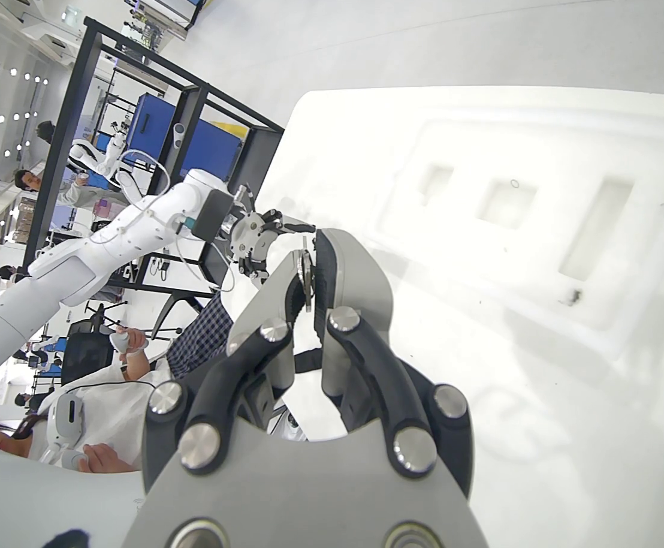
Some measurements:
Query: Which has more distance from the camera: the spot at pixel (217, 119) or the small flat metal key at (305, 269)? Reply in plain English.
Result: Between the small flat metal key at (305, 269) and the spot at pixel (217, 119), the greater distance from the camera belongs to the spot at pixel (217, 119).
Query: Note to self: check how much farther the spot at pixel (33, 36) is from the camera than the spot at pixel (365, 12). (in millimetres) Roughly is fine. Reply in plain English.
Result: Compared with the spot at pixel (365, 12), the spot at pixel (33, 36) is farther from the lens by 2247 mm.
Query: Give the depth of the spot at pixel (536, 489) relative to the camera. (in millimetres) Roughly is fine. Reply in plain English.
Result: The depth of the spot at pixel (536, 489) is 283 mm.
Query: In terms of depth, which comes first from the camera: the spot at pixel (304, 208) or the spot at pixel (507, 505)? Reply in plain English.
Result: Comparing the spot at pixel (304, 208) with the spot at pixel (507, 505), the nearer to the camera is the spot at pixel (507, 505).
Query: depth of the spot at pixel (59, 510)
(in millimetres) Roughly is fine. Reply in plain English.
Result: The photo places the spot at pixel (59, 510) at a depth of 301 mm.
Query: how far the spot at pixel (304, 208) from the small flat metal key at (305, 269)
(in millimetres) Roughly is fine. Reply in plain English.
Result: The spot at pixel (304, 208) and the small flat metal key at (305, 269) sit about 512 mm from each other.
